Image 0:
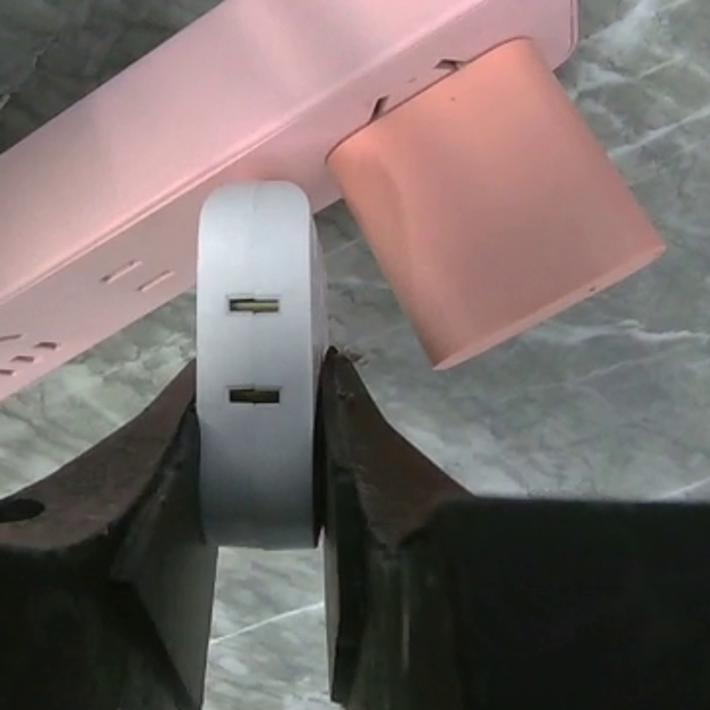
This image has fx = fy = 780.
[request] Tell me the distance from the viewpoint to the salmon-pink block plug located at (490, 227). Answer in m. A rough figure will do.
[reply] 0.12
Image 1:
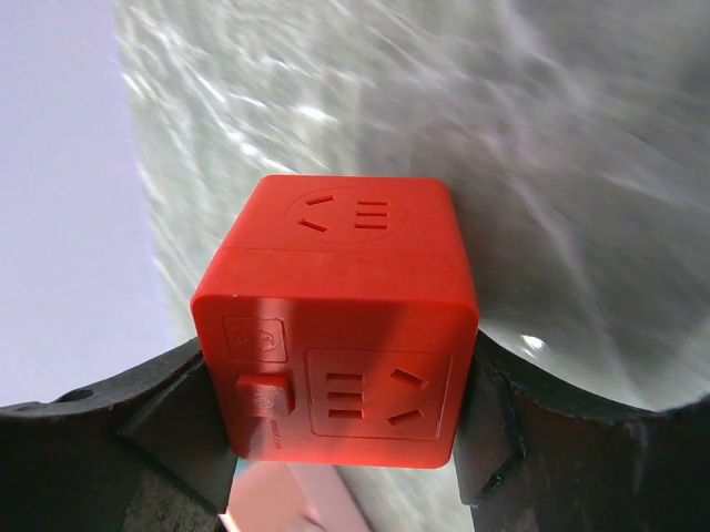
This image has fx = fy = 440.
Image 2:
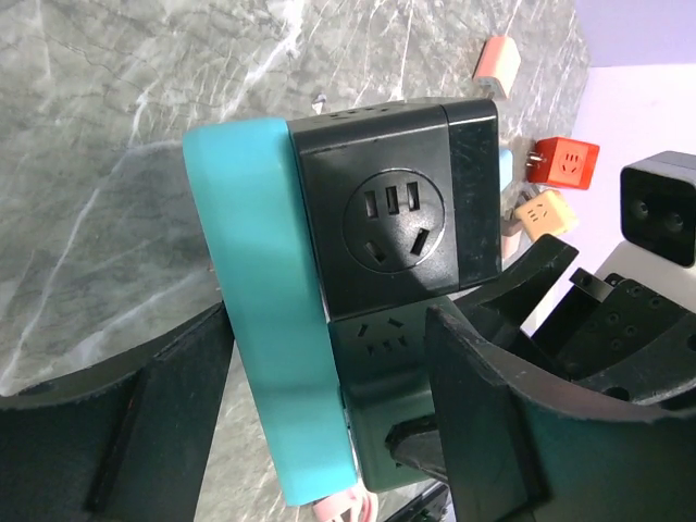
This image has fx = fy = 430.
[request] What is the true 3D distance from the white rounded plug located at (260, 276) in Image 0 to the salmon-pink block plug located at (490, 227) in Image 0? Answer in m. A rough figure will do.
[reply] 0.04
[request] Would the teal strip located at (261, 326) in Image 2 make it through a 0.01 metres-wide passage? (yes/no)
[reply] No
